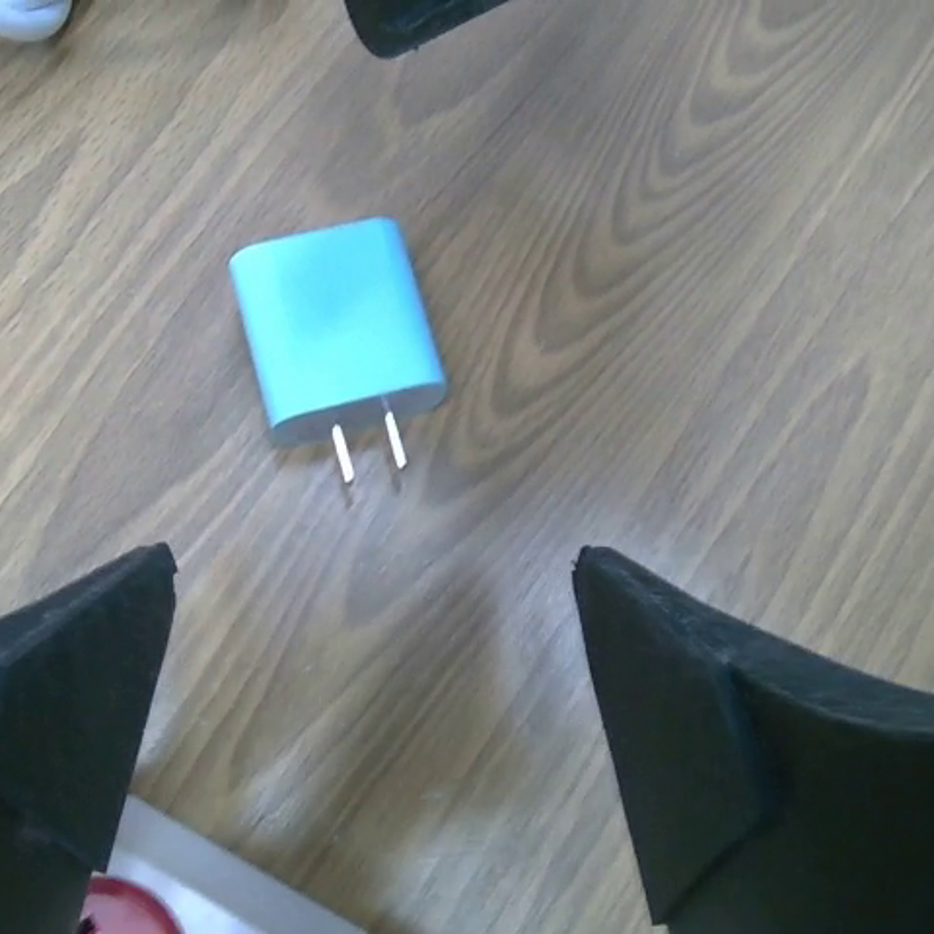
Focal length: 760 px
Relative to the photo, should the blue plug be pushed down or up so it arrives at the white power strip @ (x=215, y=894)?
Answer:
down
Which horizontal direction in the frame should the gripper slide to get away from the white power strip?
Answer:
right
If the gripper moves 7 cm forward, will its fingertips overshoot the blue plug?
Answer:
yes
